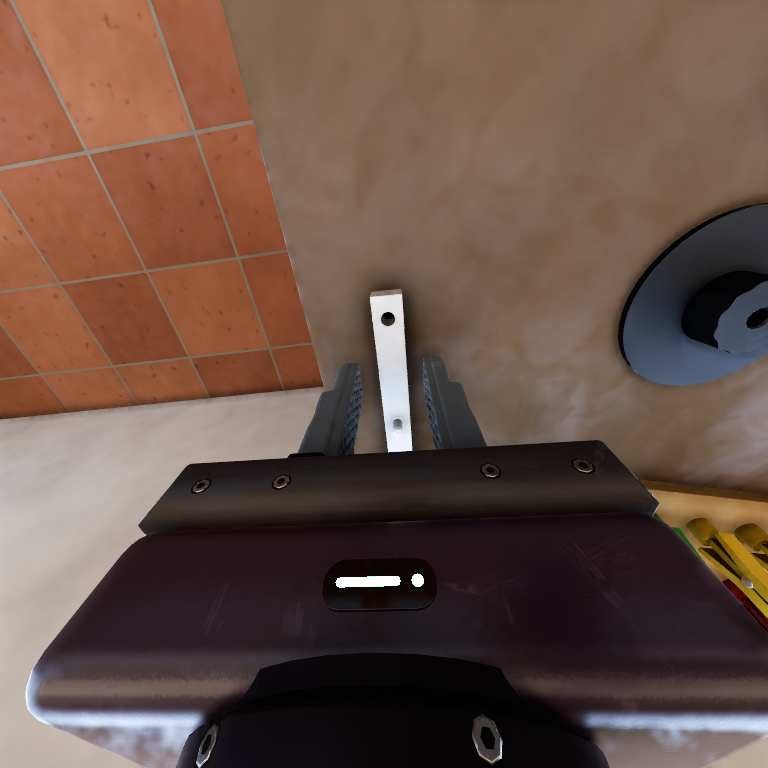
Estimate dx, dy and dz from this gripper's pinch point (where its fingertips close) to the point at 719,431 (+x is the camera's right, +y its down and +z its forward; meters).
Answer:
(0.217, 0.036, 0.030)

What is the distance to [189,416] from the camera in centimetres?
100.1

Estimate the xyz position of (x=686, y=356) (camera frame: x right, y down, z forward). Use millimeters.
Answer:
(169, -15, 164)

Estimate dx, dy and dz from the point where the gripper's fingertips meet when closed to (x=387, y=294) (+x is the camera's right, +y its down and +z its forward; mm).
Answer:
(-3, -40, -19)

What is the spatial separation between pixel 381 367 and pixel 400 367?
1.1cm

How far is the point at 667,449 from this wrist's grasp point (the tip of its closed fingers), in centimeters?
20.1

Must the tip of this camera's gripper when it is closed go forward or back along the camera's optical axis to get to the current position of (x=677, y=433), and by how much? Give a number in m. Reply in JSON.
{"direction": "forward", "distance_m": 0.031}

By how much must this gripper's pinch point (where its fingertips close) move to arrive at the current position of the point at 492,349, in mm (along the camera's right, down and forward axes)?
(58, -15, 5)

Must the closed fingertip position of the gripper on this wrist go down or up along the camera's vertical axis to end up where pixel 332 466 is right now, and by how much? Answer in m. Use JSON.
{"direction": "down", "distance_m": 0.026}

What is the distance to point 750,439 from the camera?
0.20m

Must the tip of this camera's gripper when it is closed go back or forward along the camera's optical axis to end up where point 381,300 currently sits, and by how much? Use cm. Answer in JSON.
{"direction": "back", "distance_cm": 1.9}

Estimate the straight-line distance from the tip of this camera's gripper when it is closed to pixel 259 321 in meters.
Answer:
0.91

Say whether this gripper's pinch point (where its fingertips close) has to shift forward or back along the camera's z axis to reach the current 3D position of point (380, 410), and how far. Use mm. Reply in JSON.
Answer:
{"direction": "forward", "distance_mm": 28}

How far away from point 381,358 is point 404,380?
1.9 cm

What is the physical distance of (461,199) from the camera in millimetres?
133

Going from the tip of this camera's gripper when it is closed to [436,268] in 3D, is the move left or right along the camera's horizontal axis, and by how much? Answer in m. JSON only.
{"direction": "right", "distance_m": 0.022}

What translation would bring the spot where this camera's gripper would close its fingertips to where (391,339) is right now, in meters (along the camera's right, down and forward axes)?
(-0.001, -0.019, -0.009)

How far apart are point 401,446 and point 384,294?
0.10 m

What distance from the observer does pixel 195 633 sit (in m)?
0.05

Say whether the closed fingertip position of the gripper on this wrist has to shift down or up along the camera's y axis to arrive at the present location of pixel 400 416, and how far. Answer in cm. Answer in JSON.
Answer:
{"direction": "down", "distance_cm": 2.4}
